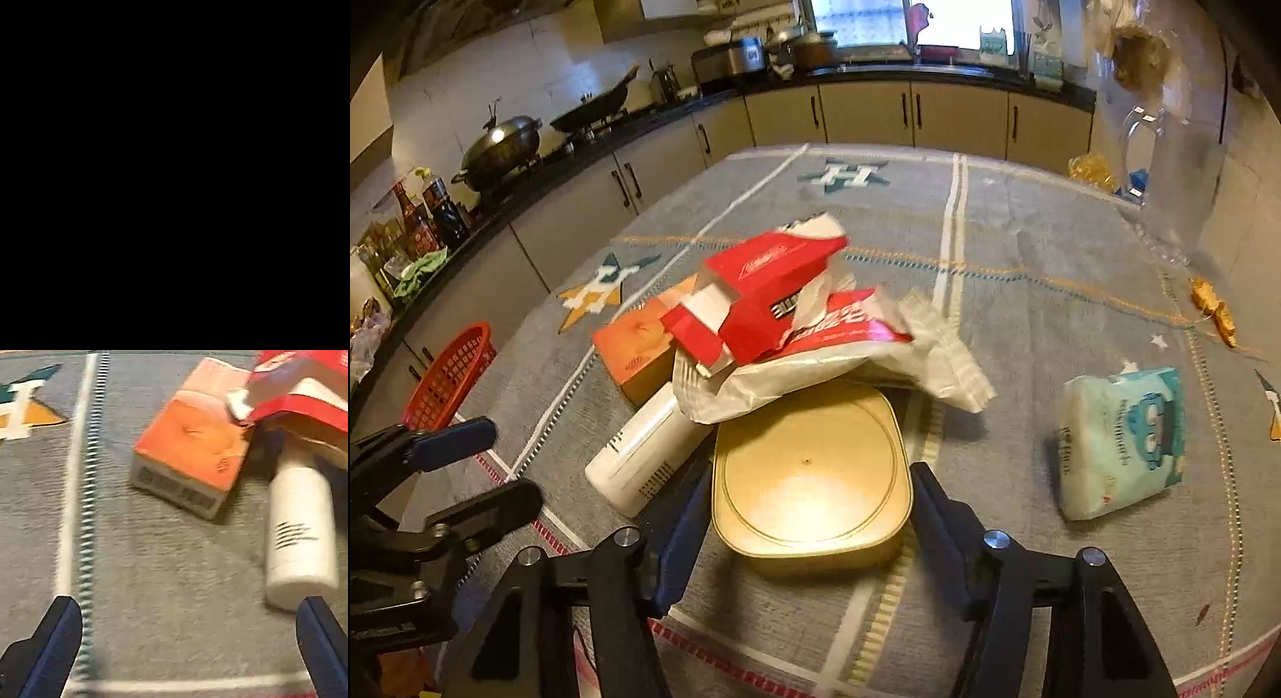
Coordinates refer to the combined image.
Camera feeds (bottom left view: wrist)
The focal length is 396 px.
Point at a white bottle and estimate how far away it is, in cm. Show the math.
Pixel: (299, 531)
Opposite edges: (265, 527), (335, 529)
Apparent size = √((335 − 265)² + (529 − 527)²) = 70 px
Real size ≈ 3.0 cm
Distance from the camera = focal length × real size / apparent size = 396 × 3.0 / 70 = 17.0 cm
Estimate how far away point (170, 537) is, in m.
0.181
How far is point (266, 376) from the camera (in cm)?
19.6
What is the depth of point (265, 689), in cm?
14.0
